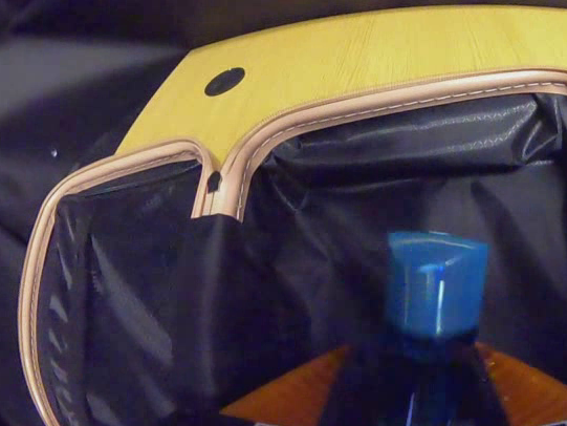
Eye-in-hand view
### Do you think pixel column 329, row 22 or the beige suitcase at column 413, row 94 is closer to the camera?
beige suitcase at column 413, row 94

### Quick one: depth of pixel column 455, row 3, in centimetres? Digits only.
32.1

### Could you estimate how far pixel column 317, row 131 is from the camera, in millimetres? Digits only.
199

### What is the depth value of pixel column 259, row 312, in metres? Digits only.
0.169

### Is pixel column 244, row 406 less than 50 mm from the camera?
No

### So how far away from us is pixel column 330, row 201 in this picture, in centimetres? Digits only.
21.9

